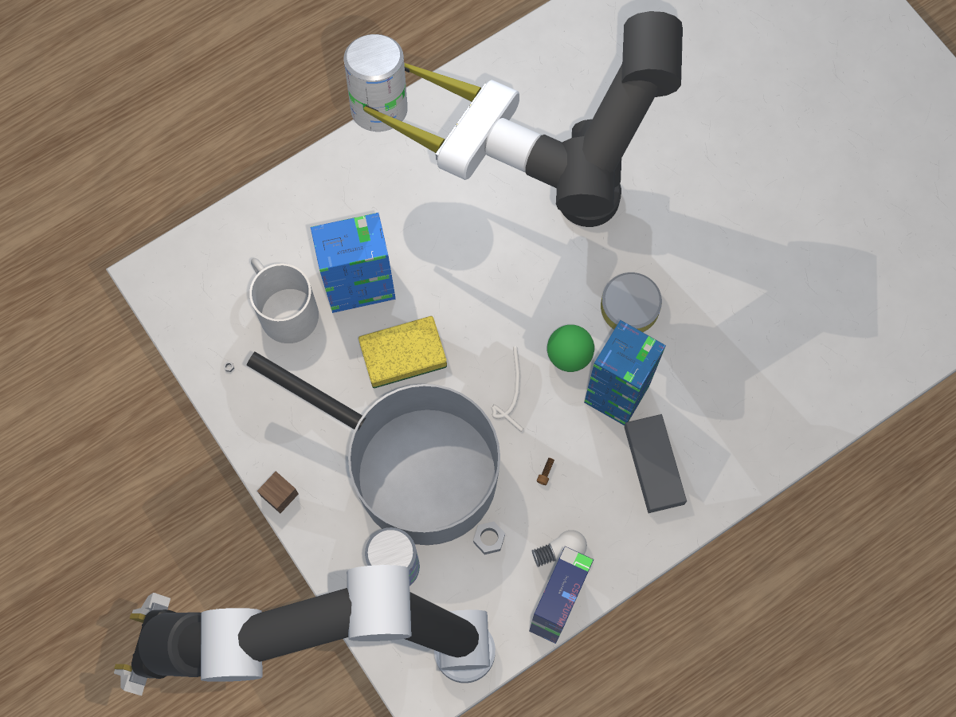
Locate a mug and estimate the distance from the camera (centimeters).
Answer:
[284, 301], 207.8 centimeters

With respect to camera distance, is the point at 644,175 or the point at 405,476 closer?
the point at 405,476

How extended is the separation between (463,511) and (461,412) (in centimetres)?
13.6

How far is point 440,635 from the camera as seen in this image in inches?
62.53

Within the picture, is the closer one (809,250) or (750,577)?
(809,250)

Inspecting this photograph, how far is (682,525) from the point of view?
1.985 meters

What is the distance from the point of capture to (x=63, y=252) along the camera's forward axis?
288.7 centimetres

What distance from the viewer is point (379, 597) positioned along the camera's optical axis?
1398 millimetres

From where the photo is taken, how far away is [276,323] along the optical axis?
1976 mm

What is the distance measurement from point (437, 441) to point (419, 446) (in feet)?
0.087

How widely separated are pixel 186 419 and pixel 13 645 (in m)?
0.521

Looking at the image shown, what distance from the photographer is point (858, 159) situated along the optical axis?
2146mm

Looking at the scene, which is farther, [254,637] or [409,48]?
[409,48]

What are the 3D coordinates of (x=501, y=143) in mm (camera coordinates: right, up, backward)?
(29, 263, -1764)

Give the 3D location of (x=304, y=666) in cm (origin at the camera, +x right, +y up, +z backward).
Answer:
(-31.8, -56.5, -264.7)

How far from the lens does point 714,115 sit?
2168 millimetres

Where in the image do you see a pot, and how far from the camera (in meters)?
(413, 456), 2.010 meters

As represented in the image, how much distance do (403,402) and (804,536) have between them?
1064 millimetres

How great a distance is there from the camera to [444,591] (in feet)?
6.427
